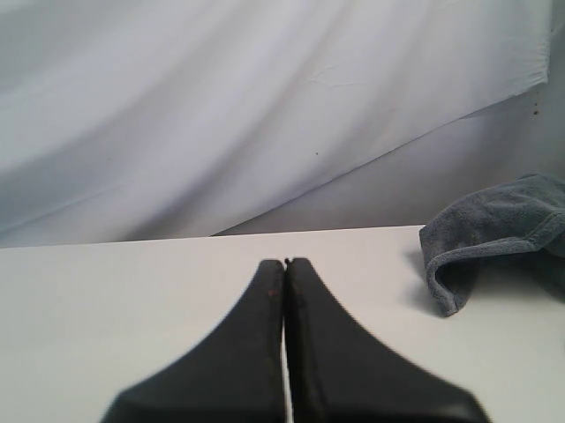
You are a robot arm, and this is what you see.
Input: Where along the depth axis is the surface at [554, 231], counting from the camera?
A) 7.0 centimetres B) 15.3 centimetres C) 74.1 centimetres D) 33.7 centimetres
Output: D
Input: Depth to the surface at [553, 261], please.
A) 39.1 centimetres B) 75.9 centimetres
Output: A
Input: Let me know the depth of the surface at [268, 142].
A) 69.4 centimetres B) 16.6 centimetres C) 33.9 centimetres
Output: A
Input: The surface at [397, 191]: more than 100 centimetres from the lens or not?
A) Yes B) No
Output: B
